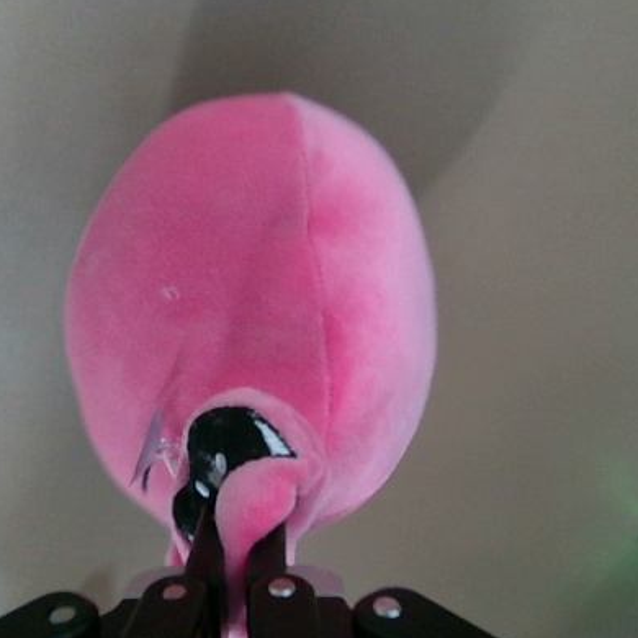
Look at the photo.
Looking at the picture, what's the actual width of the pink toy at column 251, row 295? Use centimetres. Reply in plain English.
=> My estimate is 12.6 centimeters.
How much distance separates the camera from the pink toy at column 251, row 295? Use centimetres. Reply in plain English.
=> 18.3 centimeters from the camera.
